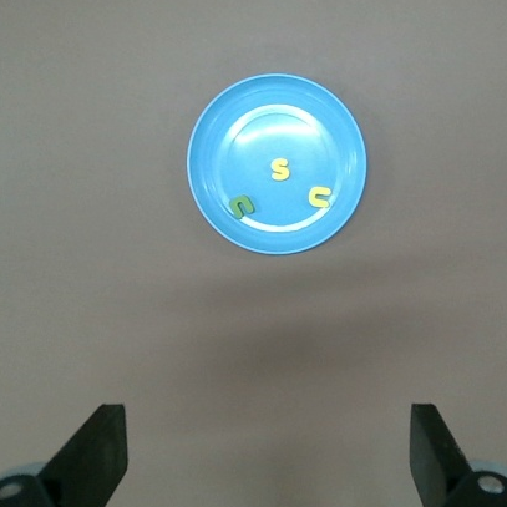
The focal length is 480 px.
Moving forward 880 millimetres along where it's aimed, does the hand stay short of the blue plate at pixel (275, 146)?
no
